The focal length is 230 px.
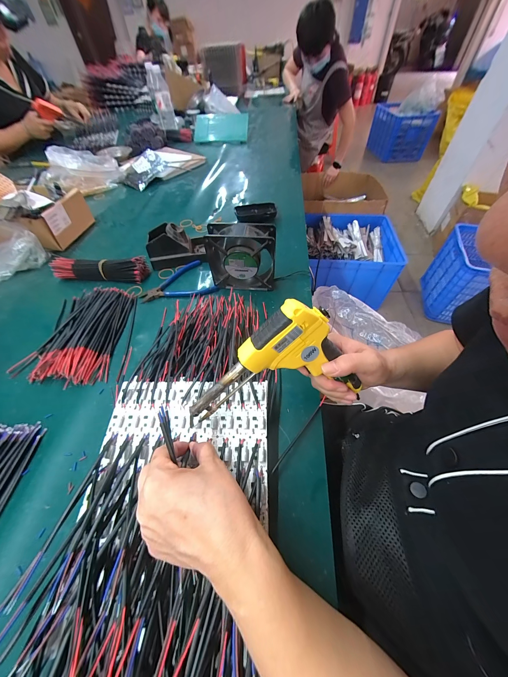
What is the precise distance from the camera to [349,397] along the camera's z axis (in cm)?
26.5

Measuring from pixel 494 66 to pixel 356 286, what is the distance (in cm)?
167.5

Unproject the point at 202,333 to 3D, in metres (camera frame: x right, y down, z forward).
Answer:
(-0.084, -0.008, 0.381)

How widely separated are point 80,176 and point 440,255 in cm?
191.8

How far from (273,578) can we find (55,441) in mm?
320

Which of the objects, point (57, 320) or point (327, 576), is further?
point (57, 320)

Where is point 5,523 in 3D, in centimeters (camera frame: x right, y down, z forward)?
(-27.8, 20.7, 26.0)

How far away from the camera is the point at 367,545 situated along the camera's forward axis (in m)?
0.251

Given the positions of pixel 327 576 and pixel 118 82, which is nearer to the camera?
pixel 327 576

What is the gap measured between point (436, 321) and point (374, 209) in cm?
83.5

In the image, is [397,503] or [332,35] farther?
[332,35]

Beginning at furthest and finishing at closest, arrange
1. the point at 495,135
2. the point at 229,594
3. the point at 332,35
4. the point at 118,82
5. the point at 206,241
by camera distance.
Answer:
the point at 118,82
the point at 495,135
the point at 332,35
the point at 206,241
the point at 229,594

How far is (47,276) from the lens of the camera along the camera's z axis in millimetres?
538

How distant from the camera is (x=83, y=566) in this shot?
0.630 feet

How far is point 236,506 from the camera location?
176 millimetres

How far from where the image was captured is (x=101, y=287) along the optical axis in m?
0.468

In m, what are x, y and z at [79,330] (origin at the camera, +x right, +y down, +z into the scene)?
(-0.304, -0.014, 0.403)

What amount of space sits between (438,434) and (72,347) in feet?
1.643

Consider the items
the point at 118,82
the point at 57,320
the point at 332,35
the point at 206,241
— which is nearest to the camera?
the point at 206,241

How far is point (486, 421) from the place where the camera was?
0.578 feet

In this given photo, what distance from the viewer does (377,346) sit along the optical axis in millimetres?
684

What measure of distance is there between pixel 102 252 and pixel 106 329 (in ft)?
0.985

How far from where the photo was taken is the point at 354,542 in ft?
0.840
